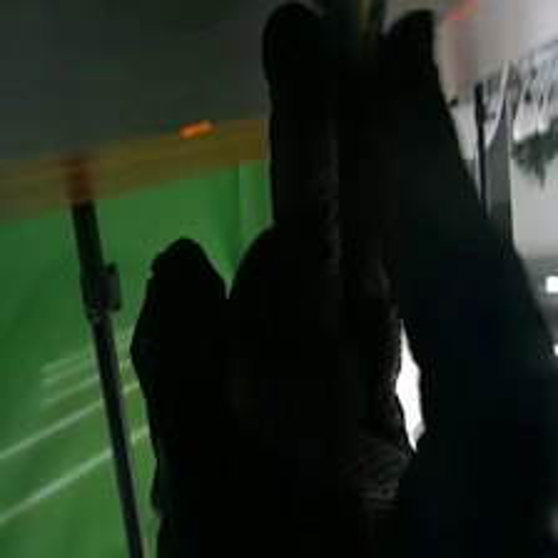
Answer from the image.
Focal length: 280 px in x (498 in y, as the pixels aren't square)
Input: Under 200 centimeters from the camera, the spot at (x=80, y=447)? (yes/no)
Output: yes
Input: The spot at (x=100, y=412) is how far from the spot at (x=252, y=148)?
Output: ~101.9 centimeters
Input: how much farther is the spot at (x=33, y=280) compared to the spot at (x=98, y=290)
Output: ~62.4 centimeters
Input: Tell me whether the spot at (x=100, y=412) is closer to the camera than the spot at (x=252, y=148). (yes/no)
Output: no
Input: What's the length of the vector from the spot at (x=33, y=280) to the spot at (x=145, y=250)?
Output: ~34.7 centimeters
Input: How far does the spot at (x=38, y=240) lie from the point of view of this shot?
Output: ~93.7 centimeters
